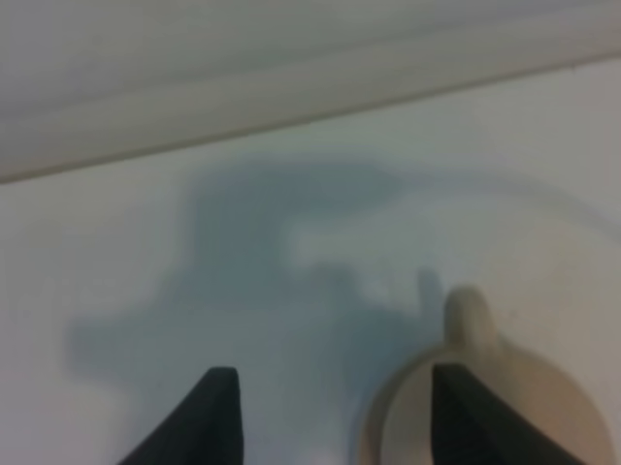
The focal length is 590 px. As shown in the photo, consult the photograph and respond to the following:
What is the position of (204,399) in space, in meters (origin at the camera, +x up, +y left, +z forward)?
(-0.030, 0.019, 0.106)

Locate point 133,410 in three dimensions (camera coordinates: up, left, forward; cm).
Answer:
(-8.9, 8.7, 29.3)

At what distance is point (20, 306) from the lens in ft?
1.043

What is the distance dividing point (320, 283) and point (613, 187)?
0.177 m

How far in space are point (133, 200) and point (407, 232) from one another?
0.161 meters

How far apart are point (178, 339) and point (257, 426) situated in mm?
63

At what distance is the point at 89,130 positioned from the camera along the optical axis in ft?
1.269

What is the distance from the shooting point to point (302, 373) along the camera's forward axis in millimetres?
297

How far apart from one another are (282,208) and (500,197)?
125 mm

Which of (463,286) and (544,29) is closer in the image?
(463,286)

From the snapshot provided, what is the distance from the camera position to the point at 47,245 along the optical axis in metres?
0.336

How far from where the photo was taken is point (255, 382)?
293 mm

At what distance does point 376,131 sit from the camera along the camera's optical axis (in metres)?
0.364

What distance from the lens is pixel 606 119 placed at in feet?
1.185

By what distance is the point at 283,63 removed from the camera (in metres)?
0.384

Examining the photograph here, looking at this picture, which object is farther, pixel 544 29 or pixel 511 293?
pixel 544 29

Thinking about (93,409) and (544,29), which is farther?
(544,29)

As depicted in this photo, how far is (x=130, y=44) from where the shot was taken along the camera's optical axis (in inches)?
13.29

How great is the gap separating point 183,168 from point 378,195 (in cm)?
11.9

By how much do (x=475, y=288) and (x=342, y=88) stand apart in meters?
0.166

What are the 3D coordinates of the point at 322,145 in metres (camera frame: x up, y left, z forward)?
(0.052, -0.008, 0.361)
